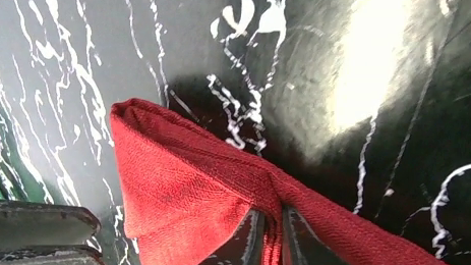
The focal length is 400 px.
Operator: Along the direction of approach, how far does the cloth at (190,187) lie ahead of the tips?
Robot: Close to 1.1 cm.
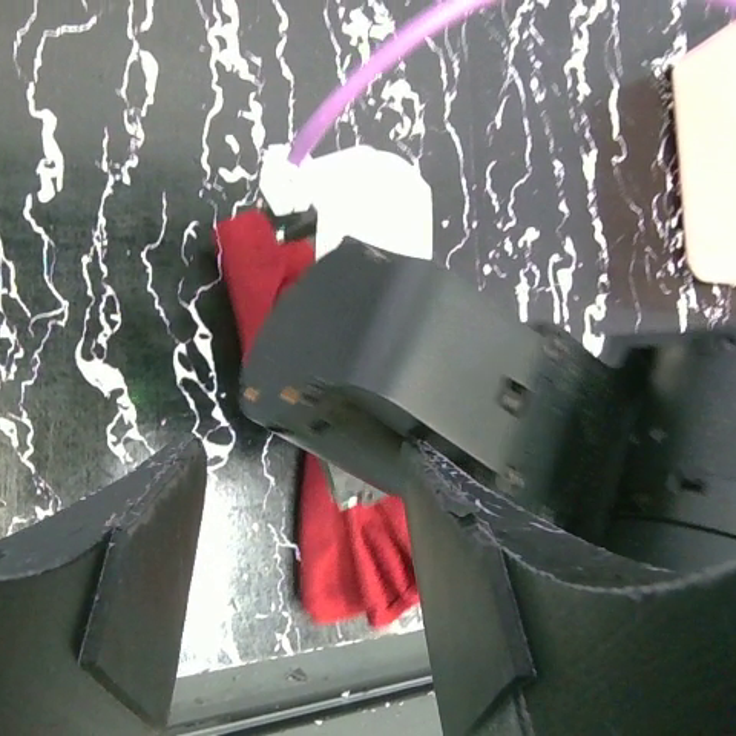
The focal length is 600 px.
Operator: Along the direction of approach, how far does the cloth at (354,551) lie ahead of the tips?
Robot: Close to 7.6 cm.
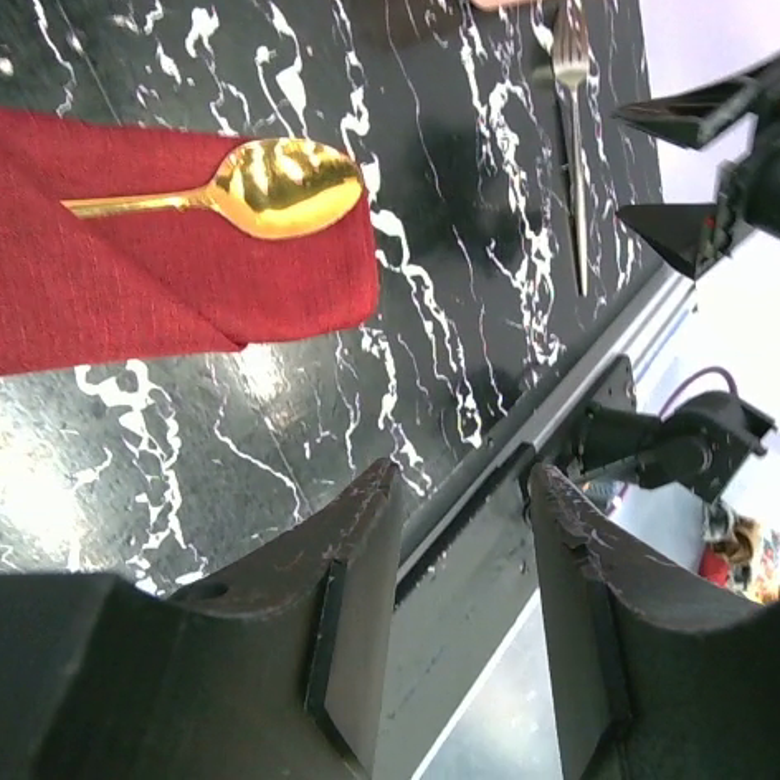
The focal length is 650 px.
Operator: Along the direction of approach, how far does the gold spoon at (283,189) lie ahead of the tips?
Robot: Close to 16.7 cm.
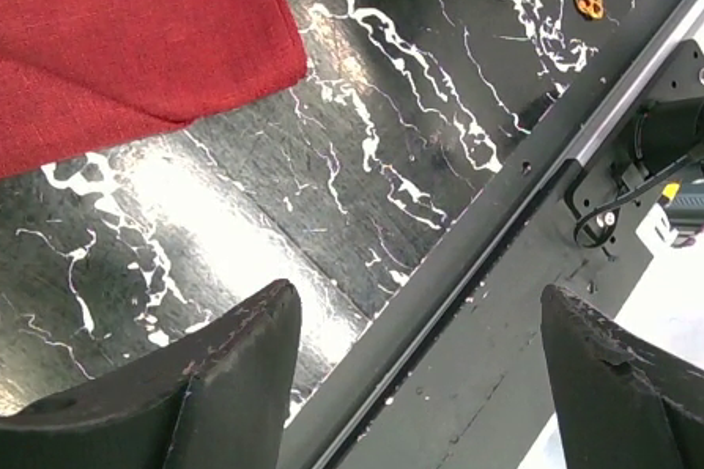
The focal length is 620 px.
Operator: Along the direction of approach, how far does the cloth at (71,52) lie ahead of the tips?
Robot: Close to 15.7 cm.
